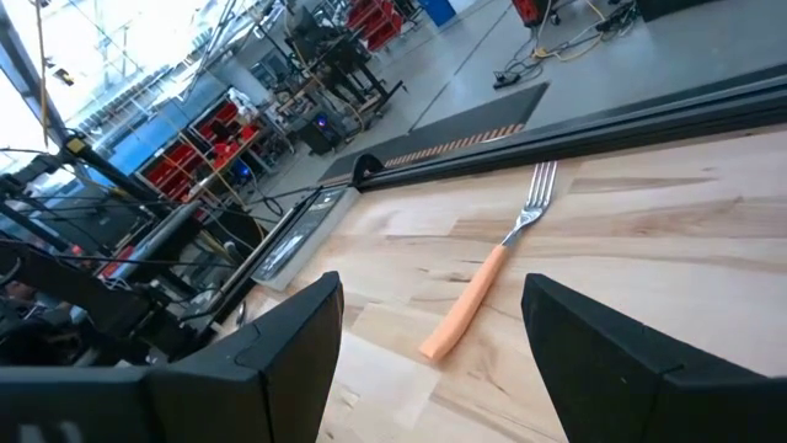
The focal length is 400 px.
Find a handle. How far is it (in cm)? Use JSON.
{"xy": [440, 342], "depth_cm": 29.6}
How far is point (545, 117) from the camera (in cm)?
245.7
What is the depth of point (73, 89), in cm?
418.5
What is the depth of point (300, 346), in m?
0.075
